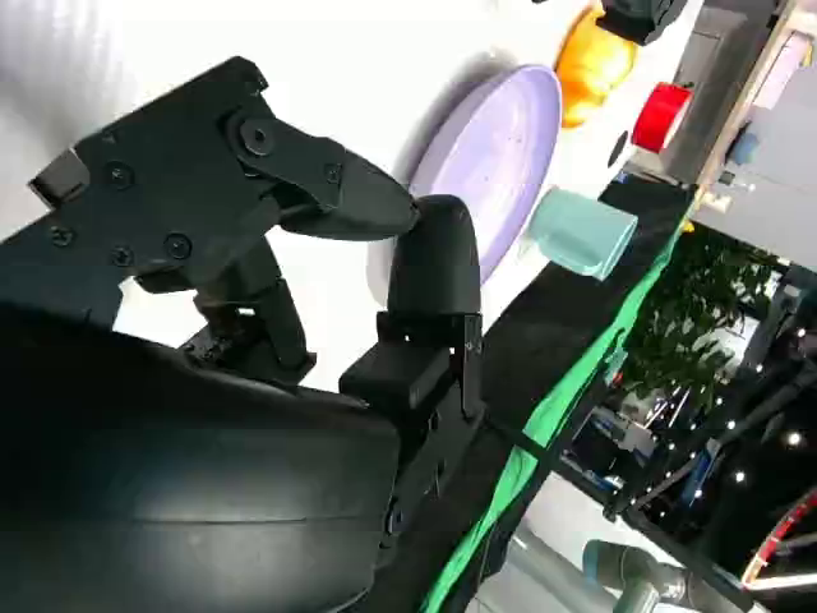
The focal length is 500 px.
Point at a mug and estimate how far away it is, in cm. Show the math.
Pixel: (581, 230)
Endpoints: (564, 267), (593, 200)
Apparent span = √((593 - 564)² + (267 - 200)²) = 73 px
Real span ≈ 8.2 cm
Distance from the camera = focal length × real span / apparent span = 500 × 8.2 / 73 = 56.2 cm
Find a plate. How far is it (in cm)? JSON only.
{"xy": [492, 146], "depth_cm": 36.3}
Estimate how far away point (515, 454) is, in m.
0.937
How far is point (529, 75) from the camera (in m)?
0.322
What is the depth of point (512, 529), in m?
1.254
